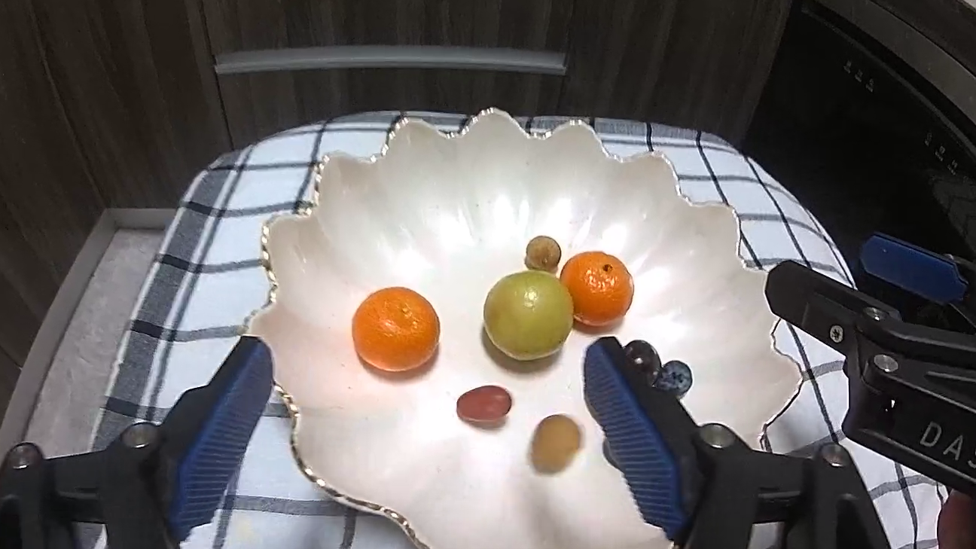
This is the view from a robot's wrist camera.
1. If the round green fruit at (527, 309) tows the blueberry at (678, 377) behind it, which way is the pair heading in the image, left or right?
A: left
B: right
A
2. If a card slides sideways across the lens and the blueberry is still visible after the round green fruit at (527, 309) is hidden, which side did the card come from, right or left?
A: left
B: right
A
